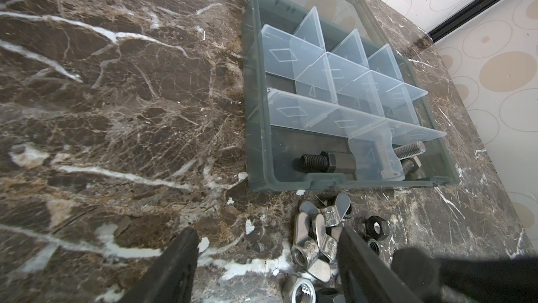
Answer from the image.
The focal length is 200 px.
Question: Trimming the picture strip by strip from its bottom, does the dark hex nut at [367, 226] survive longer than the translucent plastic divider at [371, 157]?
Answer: no

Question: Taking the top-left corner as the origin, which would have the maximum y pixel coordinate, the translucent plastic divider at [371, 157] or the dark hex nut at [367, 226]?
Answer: the dark hex nut

